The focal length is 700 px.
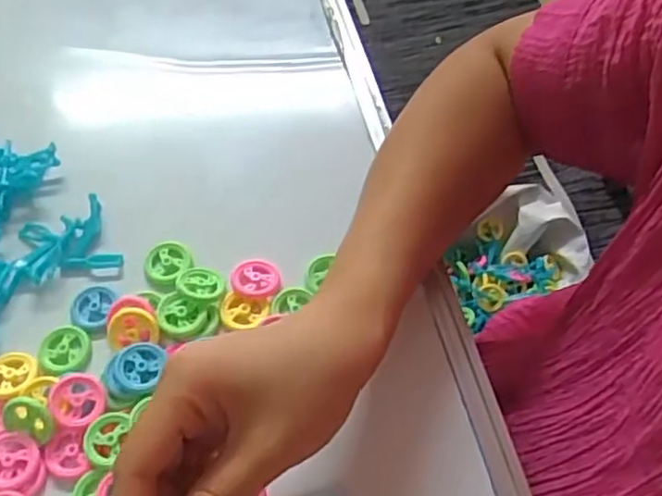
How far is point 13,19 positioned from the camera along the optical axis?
55.9 cm

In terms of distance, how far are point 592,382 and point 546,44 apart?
18.8 cm

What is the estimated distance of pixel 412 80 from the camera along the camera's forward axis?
1.227m

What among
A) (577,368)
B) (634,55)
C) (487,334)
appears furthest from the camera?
(487,334)

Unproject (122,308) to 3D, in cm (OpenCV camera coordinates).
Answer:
(-12.0, 3.5, 39.9)

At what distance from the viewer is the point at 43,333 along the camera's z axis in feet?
1.358

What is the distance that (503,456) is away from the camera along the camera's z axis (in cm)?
40.2

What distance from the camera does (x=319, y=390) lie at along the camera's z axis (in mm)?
294

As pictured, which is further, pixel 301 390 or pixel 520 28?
pixel 520 28

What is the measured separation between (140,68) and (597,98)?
36.9 cm

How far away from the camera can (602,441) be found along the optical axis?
0.367m

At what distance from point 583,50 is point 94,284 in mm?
312

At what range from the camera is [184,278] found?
0.418 metres

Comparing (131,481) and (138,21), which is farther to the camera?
(138,21)

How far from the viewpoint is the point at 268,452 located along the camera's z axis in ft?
0.917

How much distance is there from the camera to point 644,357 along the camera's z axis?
343 mm

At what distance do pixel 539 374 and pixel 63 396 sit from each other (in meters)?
0.277

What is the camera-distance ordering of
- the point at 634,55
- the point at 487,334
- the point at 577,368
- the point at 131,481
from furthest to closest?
the point at 487,334
the point at 577,368
the point at 634,55
the point at 131,481

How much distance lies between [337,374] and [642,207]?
0.589ft

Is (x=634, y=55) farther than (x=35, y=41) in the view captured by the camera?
No

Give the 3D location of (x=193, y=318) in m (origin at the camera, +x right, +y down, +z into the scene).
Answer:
(-0.080, 0.041, 0.406)

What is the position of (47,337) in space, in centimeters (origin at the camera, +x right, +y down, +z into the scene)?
(-16.6, 5.2, 40.5)
